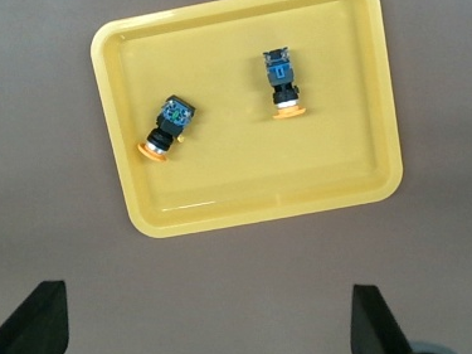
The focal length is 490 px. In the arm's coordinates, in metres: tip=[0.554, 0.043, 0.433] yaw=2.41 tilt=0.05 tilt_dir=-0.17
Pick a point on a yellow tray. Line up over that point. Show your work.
Yellow tray: pixel (246, 166)
Going straight down, the gripper lands at: (248, 118)
Error right in the image ≈ -0.005 m
Error up in the image ≈ -0.061 m
Image right, in the arm's axes = (cos(yaw), sin(yaw)) = (cos(2.41), sin(2.41)) = (-0.744, 0.668)
Image up, in the arm's axes = (-sin(yaw), cos(yaw)) = (-0.668, -0.744)
Move = error right × image right + error up × image up = -0.005 × (-0.744, 0.668) + (-0.061) × (-0.668, -0.744) = (0.044, 0.042) m
Target = tip + move = (0.554, 0.043) + (0.044, 0.042) = (0.598, 0.085) m
Distance to move = √(0.044² + 0.042²) = 0.061 m
Lined up already (within 0.02 m)? 0.061 ≥ 0.02, so no
